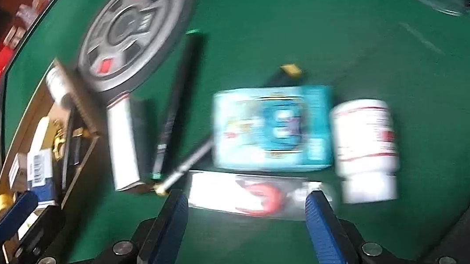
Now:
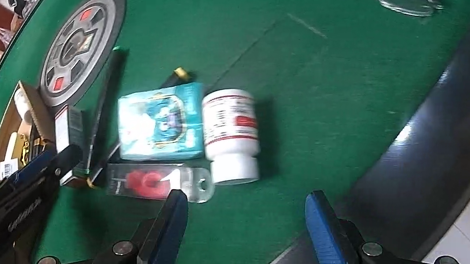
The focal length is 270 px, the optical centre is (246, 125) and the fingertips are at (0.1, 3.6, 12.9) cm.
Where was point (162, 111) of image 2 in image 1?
[280, 114]
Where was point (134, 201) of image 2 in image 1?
[229, 217]
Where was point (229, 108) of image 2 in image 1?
[377, 121]
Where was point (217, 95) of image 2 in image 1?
[361, 105]
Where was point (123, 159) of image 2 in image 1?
[222, 168]
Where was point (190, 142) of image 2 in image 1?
[315, 154]
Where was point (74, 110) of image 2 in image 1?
[134, 99]
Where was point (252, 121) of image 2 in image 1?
[395, 137]
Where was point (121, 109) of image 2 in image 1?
[220, 106]
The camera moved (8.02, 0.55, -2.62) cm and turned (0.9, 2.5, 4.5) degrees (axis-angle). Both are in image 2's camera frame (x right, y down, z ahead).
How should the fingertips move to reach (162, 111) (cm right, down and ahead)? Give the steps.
In image 1: (280, 114)
Lens distortion: small
Corrected for the turn = (280, 114) rotated by (-0.9, -2.5, -4.5) degrees = (267, 116)
Disparity in x = 267 - 162 = 105 px
Pixels from centre = 267 - 246 = 21 px
Depth = (focal length * move right - pixels from centre * move ahead) / disparity = (270 * 8.02 - 21 * (-2.62)) / 105 = (2165.4 - (-55.02)) / 105 = 2220.42 / 105 = 21.1 cm
Right of the camera ~ -6.8 cm
Down from the camera ~ -1.2 cm
Offset = (right, down, depth) - fingertips = (-6.8, -1.2, 21.1) - (0.1, 3.6, 12.9) = (-6.9, -4.8, 8.2) cm
Is that point where the fingertips would close? no
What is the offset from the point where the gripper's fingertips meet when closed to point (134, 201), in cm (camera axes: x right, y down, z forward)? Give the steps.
In image 1: (229, 217)
Lens distortion: too large to triangulate
Estimated depth ~ 22.3 cm
Right of the camera ~ -10.2 cm
Down from the camera ~ 6.9 cm
Offset = (right, down, depth) - fingertips = (-10.2, 6.9, 22.3) - (0.1, 3.6, 12.9) = (-10.3, 3.3, 9.4) cm
Is that point where the fingertips would close? no
